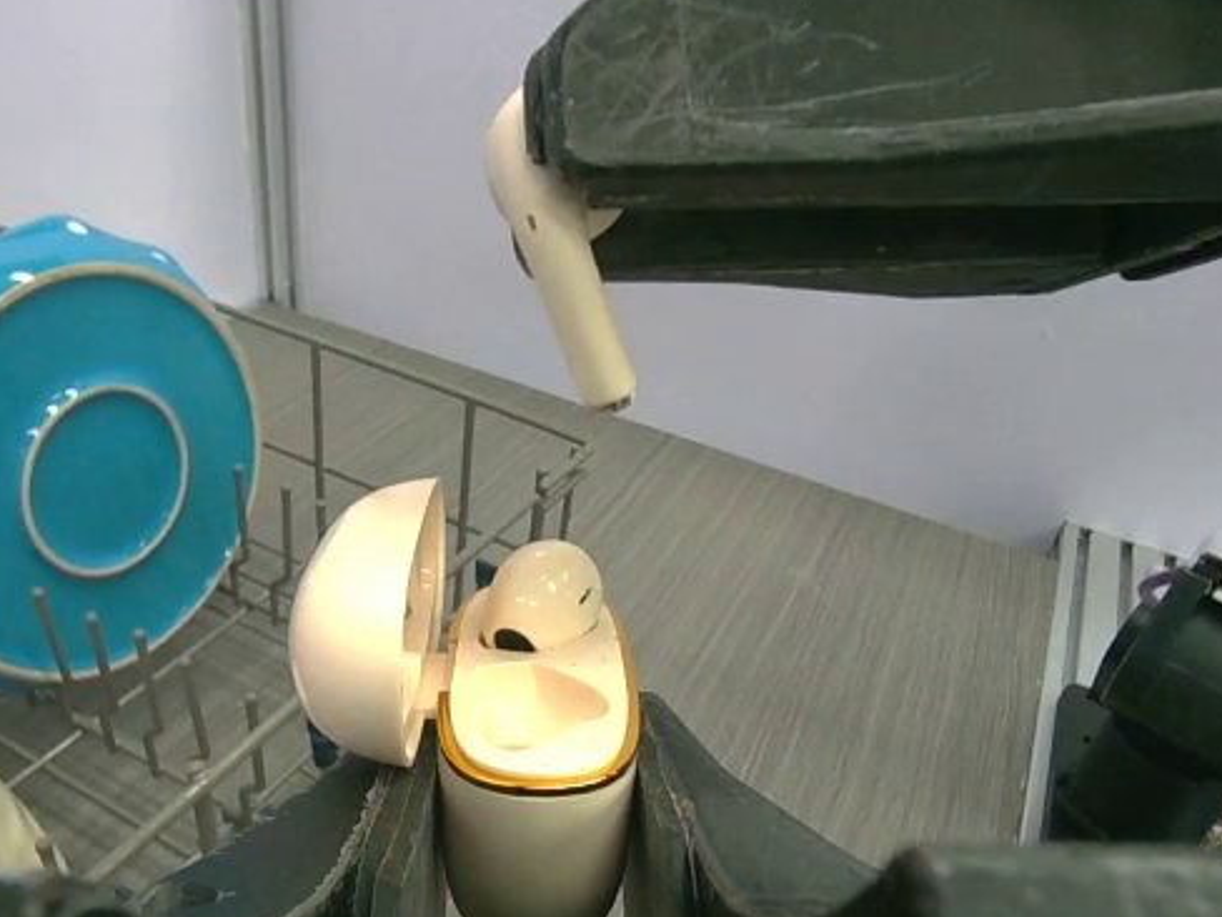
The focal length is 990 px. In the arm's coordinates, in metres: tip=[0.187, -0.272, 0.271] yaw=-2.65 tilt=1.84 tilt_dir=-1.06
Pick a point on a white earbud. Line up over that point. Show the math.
White earbud: pixel (552, 224)
Going straight down, the gripper lands at: (536, 712)
Error right in the image: about -0.005 m
Error up in the image: about -0.020 m (as if seen from straight overhead; perspective puts the point's pixel above the landing spot)
Image right, in the arm's axes = (cos(yaw), sin(yaw)) = (cos(-2.65), sin(-2.65)) = (-0.882, -0.472)
Image up, in the arm's axes = (-sin(yaw), cos(yaw)) = (0.472, -0.882)
Move = error right * image right + error up * image up = -0.005 * (-0.882, -0.472) + (-0.020) * (0.472, -0.882) = (-0.005, 0.020) m
New position = tip + move = (0.187, -0.272) + (-0.005, 0.020) = (0.182, -0.252) m
Distance to move = sqrt((-0.005)^2 + 0.020^2) = 0.021 m
Lined up to begin with (within 0.02 m)? 0.021 >= 0.02, so no
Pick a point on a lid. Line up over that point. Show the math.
Lid: pixel (369, 600)
Going straight down, the gripper lands at: (536, 712)
Error right in the image: about -0.020 m
Error up in the image: about -0.033 m (as if seen from straight overhead; perspective puts the point's pixel above the landing spot)
Image right, in the arm's axes = (cos(yaw), sin(yaw)) = (cos(-2.65), sin(-2.65)) = (-0.882, -0.472)
Image up, in the arm's axes = (-sin(yaw), cos(yaw)) = (0.472, -0.882)
Move = error right * image right + error up * image up = -0.020 * (-0.882, -0.472) + (-0.033) * (0.472, -0.882) = (0.002, 0.039) m
New position = tip + move = (0.187, -0.272) + (0.002, 0.039) = (0.189, -0.233) m
Distance to move = sqrt(0.002^2 + 0.039^2) = 0.039 m
Lined up to begin with (within 0.02 m)? 0.039 >= 0.02, so no
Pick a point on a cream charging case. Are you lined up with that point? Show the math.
Cream charging case: pixel (537, 725)
Going straight down, the gripper lands at: (536, 712)
Error right in the image: about -0.002 m
Error up in the image: about -0.033 m
Image right, in the arm's axes = (cos(yaw), sin(yaw)) = (cos(-2.65), sin(-2.65)) = (-0.882, -0.472)
Image up, in the arm's axes = (-sin(yaw), cos(yaw)) = (0.472, -0.882)
Move = error right * image right + error up * image up = -0.002 * (-0.882, -0.472) + (-0.033) * (0.472, -0.882) = (-0.014, 0.030) m
New position = tip + move = (0.187, -0.272) + (-0.014, 0.030) = (0.173, -0.242) m
Distance to move = sqrt((-0.014)^2 + 0.030^2) = 0.033 m
Lined up (within 0.02 m)? 0.033 >= 0.02, so no
